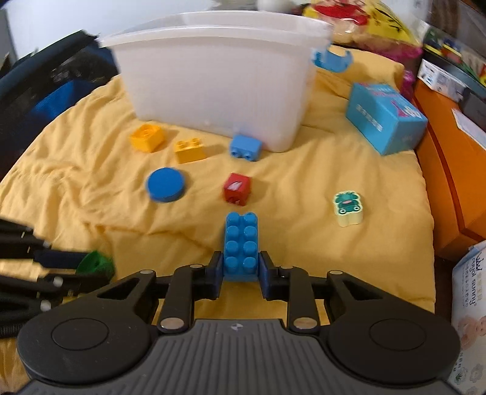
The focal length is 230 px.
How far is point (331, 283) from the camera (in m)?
0.08
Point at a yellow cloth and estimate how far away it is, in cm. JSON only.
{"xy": [76, 184], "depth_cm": 22.3}
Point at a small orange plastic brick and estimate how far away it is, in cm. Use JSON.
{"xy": [147, 137], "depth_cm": 24.4}
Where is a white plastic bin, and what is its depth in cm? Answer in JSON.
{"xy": [227, 73], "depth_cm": 19.3}
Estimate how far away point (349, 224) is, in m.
0.19
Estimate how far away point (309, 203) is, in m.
0.21
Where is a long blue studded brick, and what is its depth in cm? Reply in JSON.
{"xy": [240, 266], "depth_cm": 13.2}
